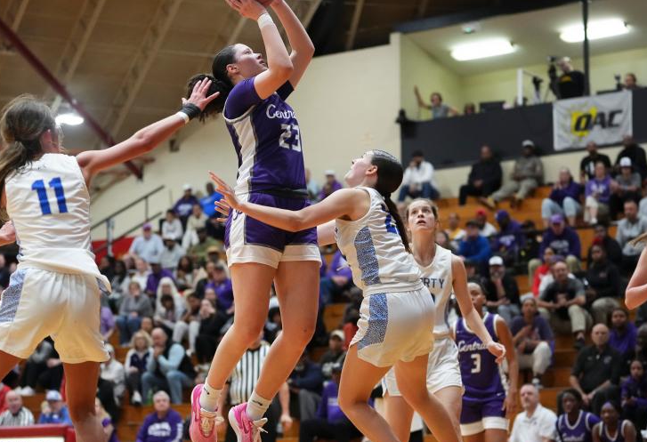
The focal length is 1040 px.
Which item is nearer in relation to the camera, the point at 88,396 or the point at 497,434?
the point at 88,396

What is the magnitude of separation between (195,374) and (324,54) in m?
10.7

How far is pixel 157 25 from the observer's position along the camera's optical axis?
21.9 meters

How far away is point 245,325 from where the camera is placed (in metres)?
5.74

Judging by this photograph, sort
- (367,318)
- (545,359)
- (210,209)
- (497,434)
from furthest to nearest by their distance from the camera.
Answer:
(210,209)
(545,359)
(497,434)
(367,318)

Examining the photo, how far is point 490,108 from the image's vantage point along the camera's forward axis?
22539mm

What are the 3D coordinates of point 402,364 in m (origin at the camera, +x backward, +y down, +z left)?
(-6.09, 0.84, -0.46)

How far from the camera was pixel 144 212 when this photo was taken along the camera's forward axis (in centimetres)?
2555

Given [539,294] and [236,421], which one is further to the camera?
[539,294]

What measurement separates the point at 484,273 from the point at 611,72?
976cm

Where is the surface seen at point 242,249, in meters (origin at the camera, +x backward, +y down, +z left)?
(-5.74, 0.16, 0.45)

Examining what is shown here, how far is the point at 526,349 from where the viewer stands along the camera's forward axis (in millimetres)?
13611

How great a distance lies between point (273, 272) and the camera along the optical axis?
5.80 meters

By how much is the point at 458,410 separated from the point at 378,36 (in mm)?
17435

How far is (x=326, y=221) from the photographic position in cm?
567

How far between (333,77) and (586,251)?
843 cm

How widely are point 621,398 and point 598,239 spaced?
3.84 m

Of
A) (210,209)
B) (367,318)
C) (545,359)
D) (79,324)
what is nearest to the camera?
(79,324)

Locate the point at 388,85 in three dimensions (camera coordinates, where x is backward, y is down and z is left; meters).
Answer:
(-23.09, -3.00, -1.44)

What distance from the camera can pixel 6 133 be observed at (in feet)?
17.2

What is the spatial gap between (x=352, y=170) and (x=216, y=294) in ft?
36.4

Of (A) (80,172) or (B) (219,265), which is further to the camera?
(B) (219,265)

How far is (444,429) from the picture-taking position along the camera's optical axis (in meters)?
6.17
